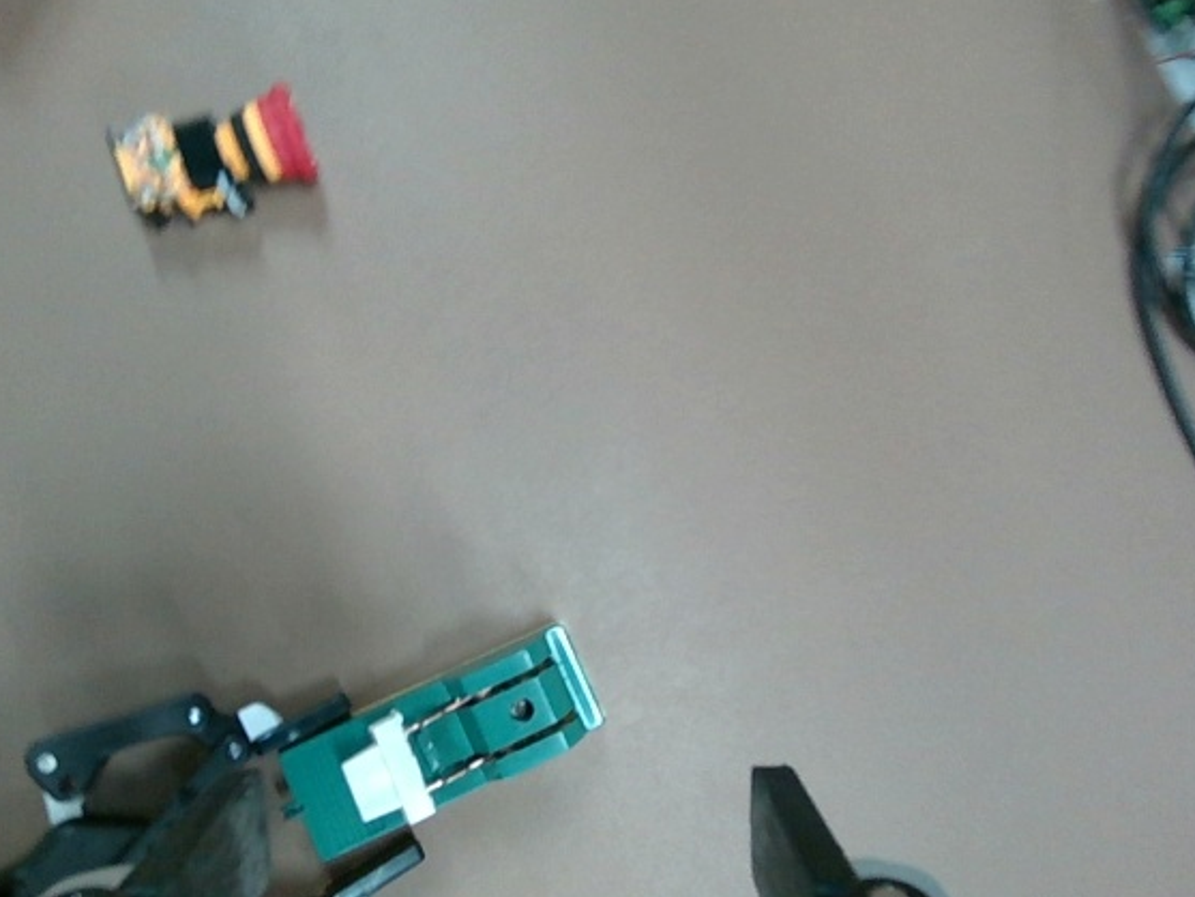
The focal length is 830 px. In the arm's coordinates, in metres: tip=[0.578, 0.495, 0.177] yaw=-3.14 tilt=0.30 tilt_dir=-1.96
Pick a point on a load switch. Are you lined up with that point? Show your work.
Load switch: pixel (462, 741)
Spot straight below the gripper: (486, 724)
Gap right in the image ≈ -0.008 m
Gap up in the image ≈ -0.007 m
Image right, in the arm's axes = (cos(yaw), sin(yaw)) = (cos(-3.14), sin(-3.14)) = (-1.000, -0.002)
Image up, in the arm's axes = (-sin(yaw), cos(yaw)) = (0.002, -1.000)
Move = gap right × image right + gap up × image up = -0.008 × (-1.000, -0.002) + (-0.007) × (0.002, -1.000) = (0.008, 0.007) m
Goal = tip + move = (0.578, 0.495) + (0.008, 0.007) = (0.586, 0.502) m
Length of the move = √(0.008² + 0.007²) = 0.011 m
Lined up (within 0.02 m)? 0.011 < 0.02, so yes
